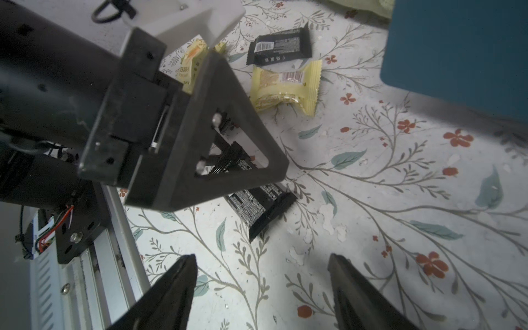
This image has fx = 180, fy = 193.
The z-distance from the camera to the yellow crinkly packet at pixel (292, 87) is 19.0 centimeters.
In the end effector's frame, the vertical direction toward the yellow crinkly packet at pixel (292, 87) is up.
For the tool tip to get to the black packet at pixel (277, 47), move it 1.9 centimeters right, 10.5 centimeters up and 22.1 centimeters forward.
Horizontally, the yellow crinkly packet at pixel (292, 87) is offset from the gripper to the right.
